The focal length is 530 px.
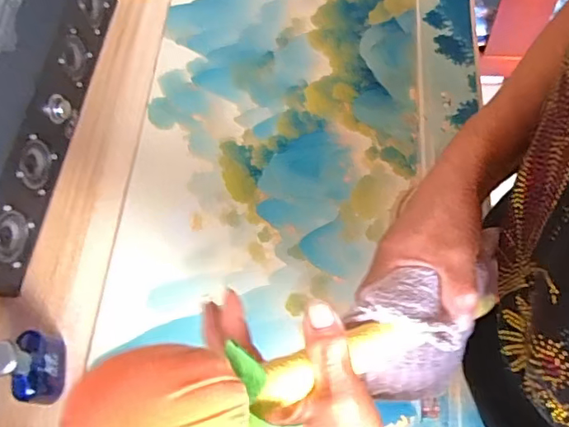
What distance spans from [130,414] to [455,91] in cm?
51.8

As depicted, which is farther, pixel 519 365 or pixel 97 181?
pixel 97 181

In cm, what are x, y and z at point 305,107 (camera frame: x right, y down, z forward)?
(2.6, -12.5, 61.6)

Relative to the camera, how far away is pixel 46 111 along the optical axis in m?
0.60

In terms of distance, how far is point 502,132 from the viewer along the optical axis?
343 millimetres

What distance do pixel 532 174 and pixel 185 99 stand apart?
0.44 m

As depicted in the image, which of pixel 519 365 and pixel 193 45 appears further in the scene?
pixel 193 45

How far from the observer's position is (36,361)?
0.49 m

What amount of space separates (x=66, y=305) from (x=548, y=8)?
1.12 metres

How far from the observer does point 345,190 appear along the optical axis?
22.36 inches

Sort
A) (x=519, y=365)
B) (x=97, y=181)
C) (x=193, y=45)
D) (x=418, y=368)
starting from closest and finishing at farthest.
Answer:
(x=519, y=365) < (x=418, y=368) < (x=97, y=181) < (x=193, y=45)

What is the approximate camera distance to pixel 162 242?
0.58 metres

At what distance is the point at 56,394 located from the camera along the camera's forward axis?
51.5 cm

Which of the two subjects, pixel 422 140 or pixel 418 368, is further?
pixel 422 140

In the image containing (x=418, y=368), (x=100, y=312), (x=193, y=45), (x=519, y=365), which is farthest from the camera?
(x=193, y=45)

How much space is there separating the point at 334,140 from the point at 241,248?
16.3 centimetres

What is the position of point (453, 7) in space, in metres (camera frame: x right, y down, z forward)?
(0.220, -0.268, 0.654)

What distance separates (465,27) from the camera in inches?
25.29

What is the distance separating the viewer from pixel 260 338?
1.684 ft

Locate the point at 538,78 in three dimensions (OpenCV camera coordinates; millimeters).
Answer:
(176, -93, 345)

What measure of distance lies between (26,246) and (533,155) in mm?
496

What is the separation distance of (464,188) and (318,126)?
0.949ft

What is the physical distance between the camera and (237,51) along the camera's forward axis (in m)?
0.66
